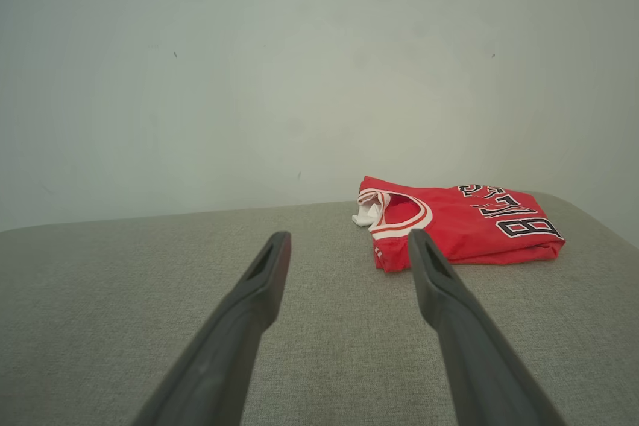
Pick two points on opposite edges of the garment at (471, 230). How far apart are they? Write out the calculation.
Real size ~ 22.3 cm
Edges: (355, 222), (562, 238)
Size in pixels = sqrt((562 - 355)**2 + (238 - 222)**2) = 208 px
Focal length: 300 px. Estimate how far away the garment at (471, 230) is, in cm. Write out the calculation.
Depth = focal length * real size / size in pixels = 300 * 22.3 / 208 = 32.2 cm
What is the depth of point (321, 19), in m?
0.476
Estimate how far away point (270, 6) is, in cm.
46.8
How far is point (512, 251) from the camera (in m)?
0.294
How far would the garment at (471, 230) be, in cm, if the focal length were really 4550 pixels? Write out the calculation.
Depth = focal length * real size / size in pixels = 4550 * 22.3 / 208 = 487.8 cm
